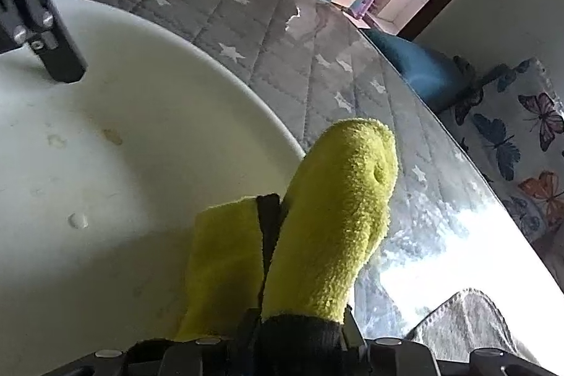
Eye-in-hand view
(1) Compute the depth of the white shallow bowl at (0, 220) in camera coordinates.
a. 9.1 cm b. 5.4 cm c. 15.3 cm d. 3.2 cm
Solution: c
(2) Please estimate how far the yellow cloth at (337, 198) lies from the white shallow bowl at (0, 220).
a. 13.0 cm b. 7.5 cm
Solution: a
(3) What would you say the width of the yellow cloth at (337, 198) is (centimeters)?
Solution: 2.9 cm
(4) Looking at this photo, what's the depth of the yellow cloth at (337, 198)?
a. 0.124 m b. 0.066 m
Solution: a
